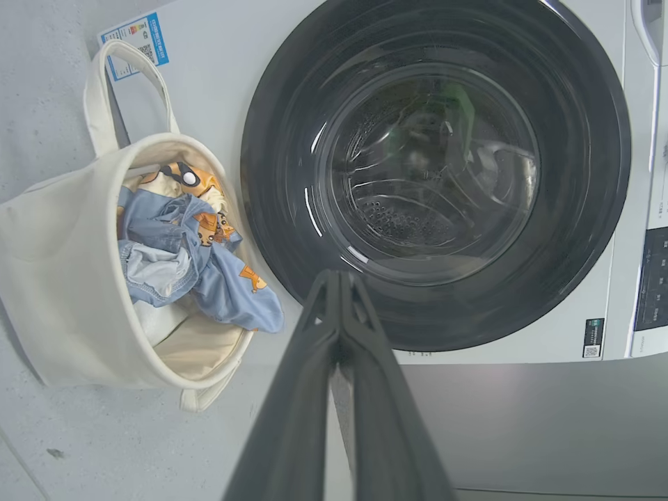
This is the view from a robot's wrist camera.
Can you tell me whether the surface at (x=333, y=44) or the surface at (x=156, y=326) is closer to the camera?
The surface at (x=333, y=44), I think.

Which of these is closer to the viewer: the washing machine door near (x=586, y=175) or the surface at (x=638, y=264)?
I'd say the washing machine door near (x=586, y=175).

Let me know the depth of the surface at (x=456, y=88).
That's 0.423 meters.

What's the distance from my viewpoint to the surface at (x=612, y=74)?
The depth is 0.346 meters.

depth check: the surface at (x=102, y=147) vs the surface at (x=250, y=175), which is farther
My answer is the surface at (x=250, y=175).

